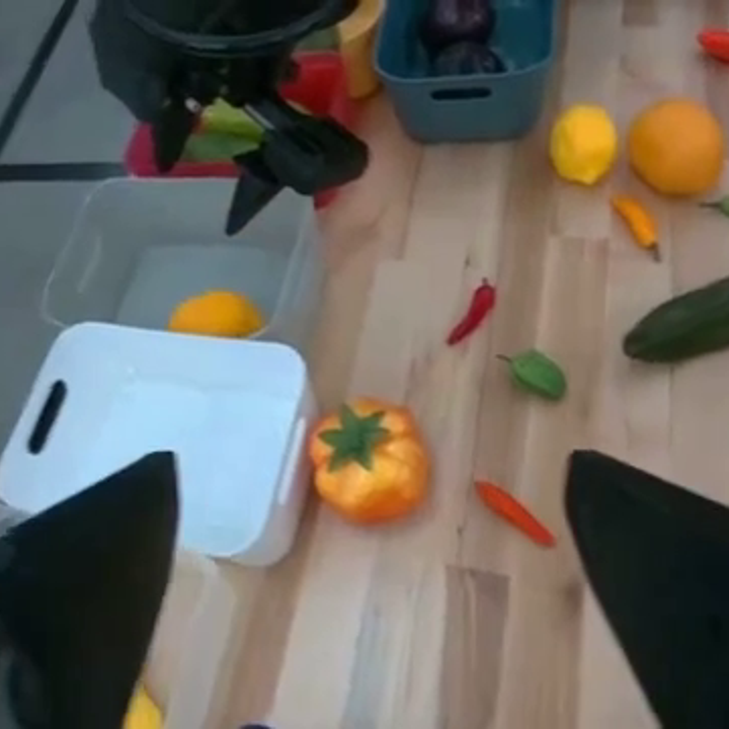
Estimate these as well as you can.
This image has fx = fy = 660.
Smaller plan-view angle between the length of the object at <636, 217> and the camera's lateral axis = 70 deg
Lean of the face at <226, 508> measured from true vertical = 90 deg
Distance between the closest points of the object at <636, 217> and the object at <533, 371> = 12.2 centimetres
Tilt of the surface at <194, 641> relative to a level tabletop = 2 deg
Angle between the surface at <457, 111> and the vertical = 5 deg
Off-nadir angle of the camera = 29 deg
